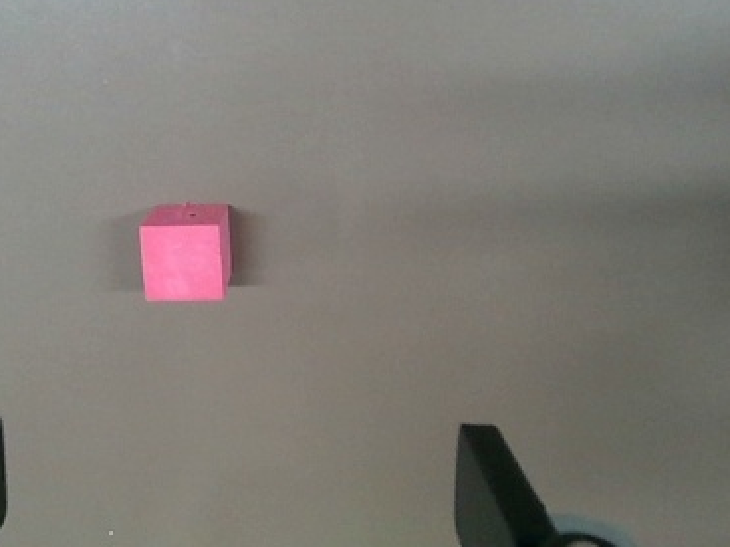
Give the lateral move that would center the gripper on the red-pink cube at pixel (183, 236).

left: 6.2 cm

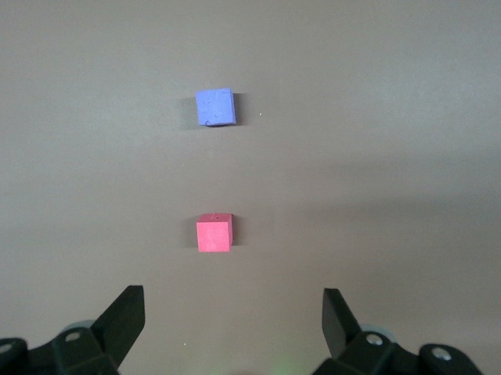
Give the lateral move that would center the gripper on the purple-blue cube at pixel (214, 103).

left: 5.7 cm

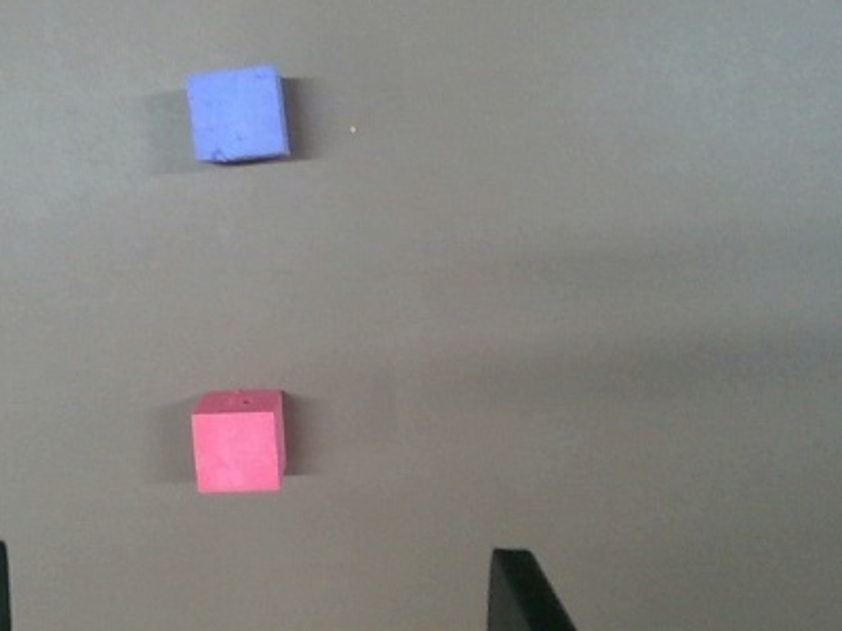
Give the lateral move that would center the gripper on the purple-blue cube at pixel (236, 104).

left: 3.4 cm

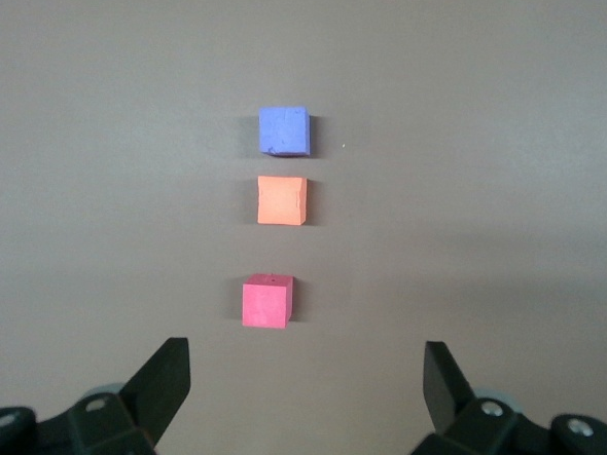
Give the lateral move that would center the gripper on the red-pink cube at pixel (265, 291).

left: 8.1 cm

